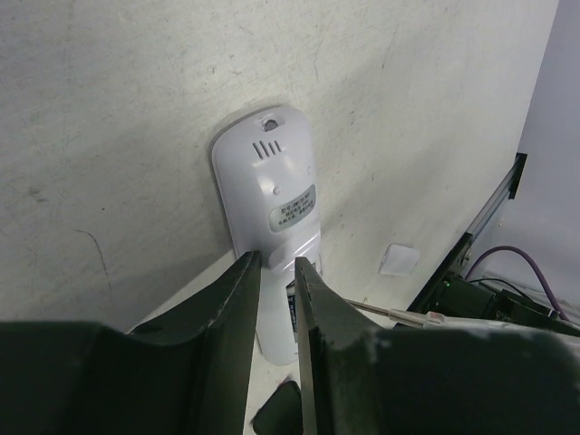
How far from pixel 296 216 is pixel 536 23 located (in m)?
0.412

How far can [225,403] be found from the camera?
0.078 meters

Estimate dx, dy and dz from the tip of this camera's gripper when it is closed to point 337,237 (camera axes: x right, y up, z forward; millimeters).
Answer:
(36, 7, 76)

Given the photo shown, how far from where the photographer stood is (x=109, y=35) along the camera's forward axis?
94 millimetres

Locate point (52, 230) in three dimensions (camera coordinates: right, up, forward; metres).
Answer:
(-0.067, -0.003, 0.101)

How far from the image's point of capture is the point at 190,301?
94 mm

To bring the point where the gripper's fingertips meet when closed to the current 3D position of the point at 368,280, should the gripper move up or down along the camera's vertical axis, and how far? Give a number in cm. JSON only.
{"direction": "down", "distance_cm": 3.1}

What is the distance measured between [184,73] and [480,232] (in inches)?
21.82

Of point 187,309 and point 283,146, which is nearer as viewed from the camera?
point 187,309

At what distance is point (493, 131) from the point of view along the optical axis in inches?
16.22

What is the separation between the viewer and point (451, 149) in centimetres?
32.7

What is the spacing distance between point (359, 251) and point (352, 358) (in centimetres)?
22.8

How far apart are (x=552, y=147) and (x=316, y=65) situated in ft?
1.865

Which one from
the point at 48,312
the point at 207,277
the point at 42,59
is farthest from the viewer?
the point at 207,277

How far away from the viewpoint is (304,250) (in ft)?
0.528

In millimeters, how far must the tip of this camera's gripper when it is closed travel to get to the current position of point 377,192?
121

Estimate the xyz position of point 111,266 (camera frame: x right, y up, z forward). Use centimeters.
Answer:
(-5.9, -1.5, 11.8)

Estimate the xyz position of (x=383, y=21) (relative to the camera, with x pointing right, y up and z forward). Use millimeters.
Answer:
(49, 103, 181)

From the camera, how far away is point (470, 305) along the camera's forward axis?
1.381ft

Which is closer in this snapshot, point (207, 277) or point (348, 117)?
point (207, 277)

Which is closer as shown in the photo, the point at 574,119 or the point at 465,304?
the point at 465,304

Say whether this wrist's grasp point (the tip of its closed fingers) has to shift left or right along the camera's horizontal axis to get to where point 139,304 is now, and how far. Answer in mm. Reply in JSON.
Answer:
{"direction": "left", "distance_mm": 50}

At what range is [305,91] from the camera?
6.17 inches

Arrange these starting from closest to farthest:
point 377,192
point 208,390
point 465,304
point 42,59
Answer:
point 208,390 < point 42,59 < point 377,192 < point 465,304

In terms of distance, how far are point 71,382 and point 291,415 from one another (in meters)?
0.249

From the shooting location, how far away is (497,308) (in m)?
0.407

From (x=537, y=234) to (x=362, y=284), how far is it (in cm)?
55.1
